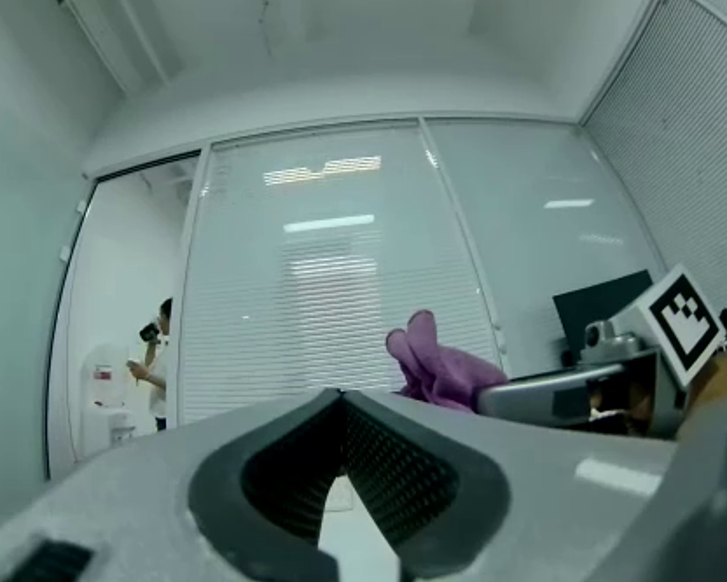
Estimate the true distance between the point at (507, 205) and the cloth at (441, 366). Round it.
Answer: I get 1.3m.
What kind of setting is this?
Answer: It is an indoor room with white walls, glass partitions with blinds, and an open doorway.
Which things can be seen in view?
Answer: Gripper jaws, purple cloth-like item, black-and-white marker, glass panels, blinds, person
From the point at (235, 177), how far is the point at (175, 245)? Round it.
Answer: Just about 0.5m.
Looking at this photo, is the point at (282, 81) or the cloth at (441, 366) farther from where the picture was taken?
Answer: The point at (282, 81) is further.
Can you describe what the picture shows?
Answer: A wide-angle view past dark gripper jaws shows a purple cloth-like item held by another device with a black-and-white square marker, in front of glass partitions, while a person stands beyond a doorway on the left.
